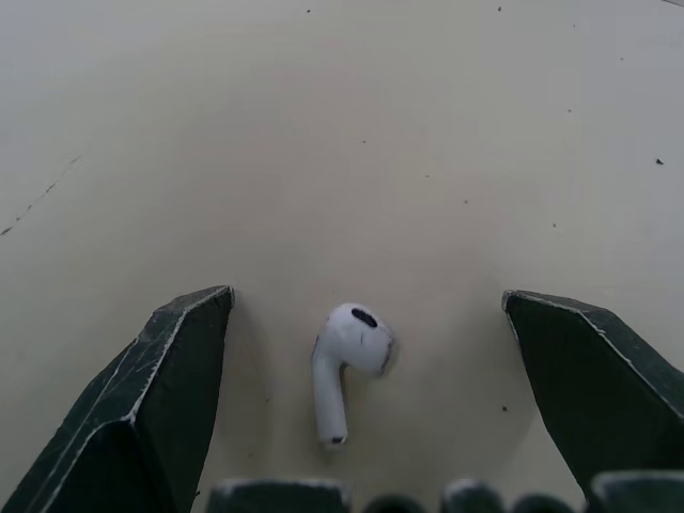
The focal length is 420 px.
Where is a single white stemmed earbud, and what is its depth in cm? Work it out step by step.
Position in the image: (350, 358)
Endpoints: (315, 417), (372, 314)
Apparent size = √((372 − 315)² + (417 − 314)²) = 118 px
Actual size ≈ 2.6 cm
Distance from the camera = focal length × actual size / apparent size = 420 × 2.6 / 118 = 9.3 cm
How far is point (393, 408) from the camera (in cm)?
9.5
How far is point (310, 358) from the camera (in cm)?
9.8
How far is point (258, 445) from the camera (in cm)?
9.4
